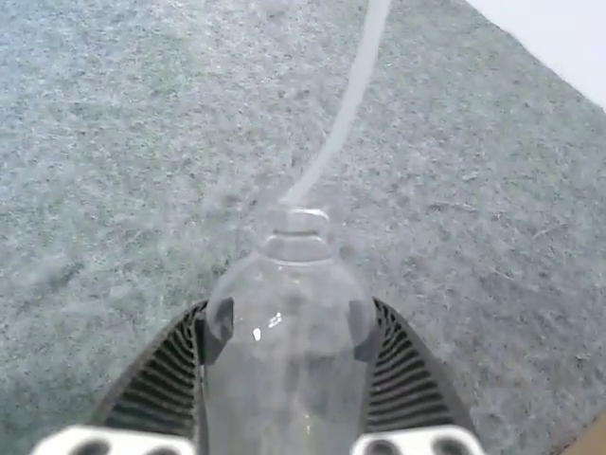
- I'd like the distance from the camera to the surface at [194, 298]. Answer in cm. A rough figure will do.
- It's roughly 22 centimeters from the lens.
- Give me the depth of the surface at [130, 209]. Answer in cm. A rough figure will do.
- Depth: 24 centimeters.
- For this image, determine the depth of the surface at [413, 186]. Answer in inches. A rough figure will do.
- The surface at [413, 186] sits about 11 inches away.
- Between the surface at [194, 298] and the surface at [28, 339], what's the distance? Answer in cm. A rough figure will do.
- The distance is about 8 centimeters.
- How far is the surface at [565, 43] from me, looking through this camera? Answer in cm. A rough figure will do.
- Estimated at 35 centimeters.
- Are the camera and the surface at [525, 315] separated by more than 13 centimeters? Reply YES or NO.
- YES
